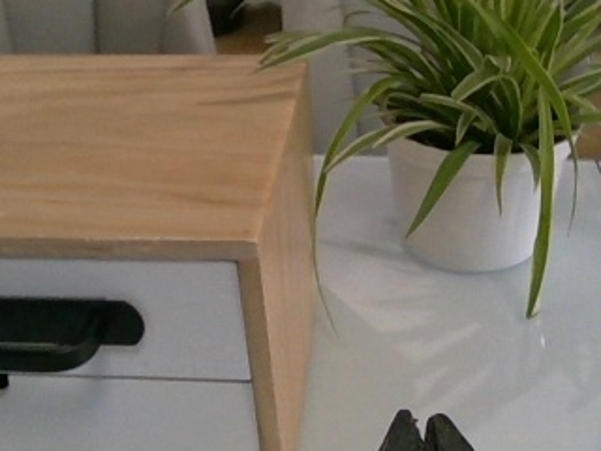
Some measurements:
Where in the image can you see any drawer?
=> 188,312
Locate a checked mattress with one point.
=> I can't find the checked mattress in this picture.
